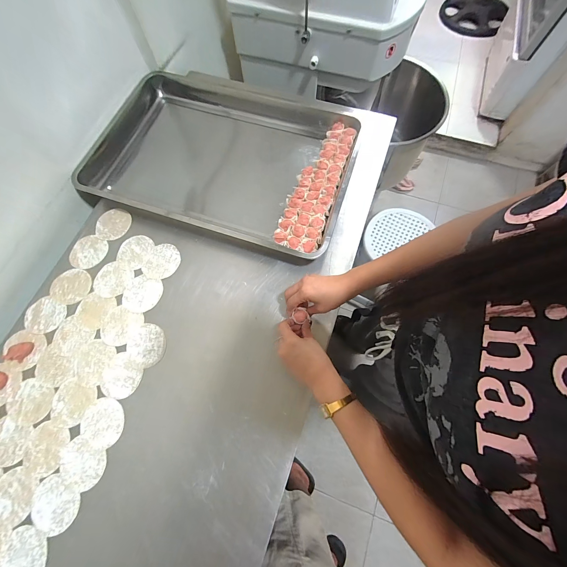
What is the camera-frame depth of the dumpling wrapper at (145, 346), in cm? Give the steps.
Edges: (132, 358), (162, 329)
Actual size parallel to the image plane ≈ 8.0 cm
Size in the image = √((162 − 132)² + (358 − 329)²) = 42 px
Focal length ≈ 250 px
Distance = focal length × actual size ÷ size in the image = 250 × 8.0 ÷ 42 = 47.6 cm
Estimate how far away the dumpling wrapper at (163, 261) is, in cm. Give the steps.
Edges: (142, 265), (179, 265)
Actual size parallel to the image plane ≈ 7.9 cm
Size in the image = 179 − 142 = 37 px
Distance = focal length × actual size ÷ size in the image = 250 × 7.9 ÷ 37 = 53.4 cm
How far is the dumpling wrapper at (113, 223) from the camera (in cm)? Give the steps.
Edges: (95, 224), (131, 224)
Actual size parallel to the image plane ≈ 8.1 cm
Size in the image = 131 − 95 = 36 px
Distance = focal length × actual size ÷ size in the image = 250 × 8.1 ÷ 36 = 56.2 cm
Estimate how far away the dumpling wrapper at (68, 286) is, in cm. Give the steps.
Edges: (50, 286), (91, 286)
Actual size parallel to the image plane ≈ 8.5 cm
Size in the image = 91 − 50 = 41 px
Distance = focal length × actual size ÷ size in the image = 250 × 8.5 ÷ 41 = 51.8 cm
